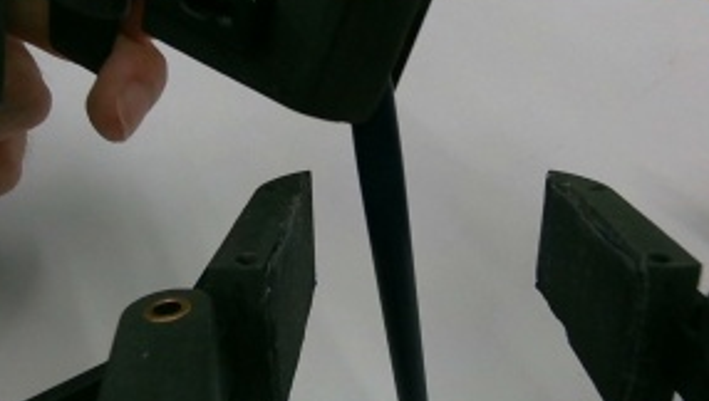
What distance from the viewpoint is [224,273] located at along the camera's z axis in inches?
2.85

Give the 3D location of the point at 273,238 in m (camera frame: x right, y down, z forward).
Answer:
(-0.011, 0.005, 0.079)

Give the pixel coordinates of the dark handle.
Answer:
(390, 256)

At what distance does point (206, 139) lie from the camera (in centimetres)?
28.9

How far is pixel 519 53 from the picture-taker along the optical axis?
0.340m

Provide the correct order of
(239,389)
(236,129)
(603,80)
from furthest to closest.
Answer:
(603,80)
(236,129)
(239,389)

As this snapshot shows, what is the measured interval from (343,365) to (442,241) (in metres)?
0.071

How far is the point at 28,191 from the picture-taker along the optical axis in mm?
266

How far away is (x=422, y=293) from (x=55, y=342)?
0.467ft

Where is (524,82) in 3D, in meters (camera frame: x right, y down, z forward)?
(0.103, -0.071, 0.317)

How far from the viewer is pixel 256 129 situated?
294mm

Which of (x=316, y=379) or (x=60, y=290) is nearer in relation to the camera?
(x=316, y=379)

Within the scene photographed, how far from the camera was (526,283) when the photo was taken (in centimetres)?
22.2

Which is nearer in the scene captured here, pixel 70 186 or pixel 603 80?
pixel 70 186

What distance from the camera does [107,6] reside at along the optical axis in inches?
3.65

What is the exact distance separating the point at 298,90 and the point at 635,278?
0.054m

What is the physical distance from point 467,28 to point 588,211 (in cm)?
30.4

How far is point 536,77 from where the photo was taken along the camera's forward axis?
12.64 inches
